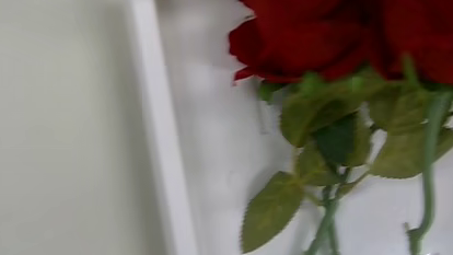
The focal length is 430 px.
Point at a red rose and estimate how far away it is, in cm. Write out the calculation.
Position in the image: (299, 15)
Edge pixels: (253, 11), (364, 14)
Span in pixels = sqrt((364 - 253)**2 + (14 - 11)**2) = 111 px
Actual span ~ 5.5 cm
Distance from the camera = focal length * actual span / span in pixels = 430 * 5.5 / 111 = 21.3 cm
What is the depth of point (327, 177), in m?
0.245
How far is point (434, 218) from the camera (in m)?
0.295
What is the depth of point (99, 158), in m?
0.276
